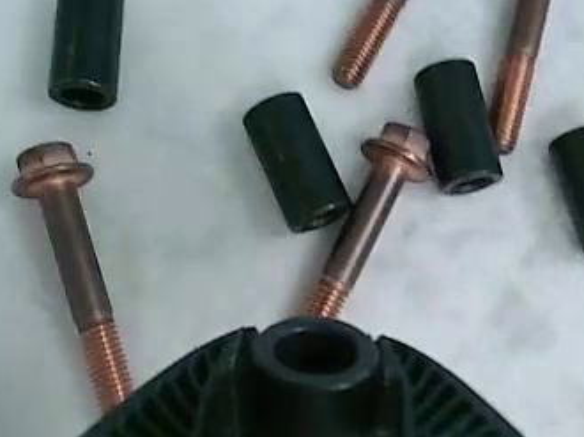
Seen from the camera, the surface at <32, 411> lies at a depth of 20.2 centimeters.
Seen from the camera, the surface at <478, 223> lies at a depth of 22.1 centimeters.
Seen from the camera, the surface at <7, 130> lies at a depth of 22.1 centimeters.
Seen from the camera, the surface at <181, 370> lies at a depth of 11.8 centimeters.
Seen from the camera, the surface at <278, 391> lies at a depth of 11.7 centimeters.
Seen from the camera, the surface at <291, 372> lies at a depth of 11.7 centimeters.
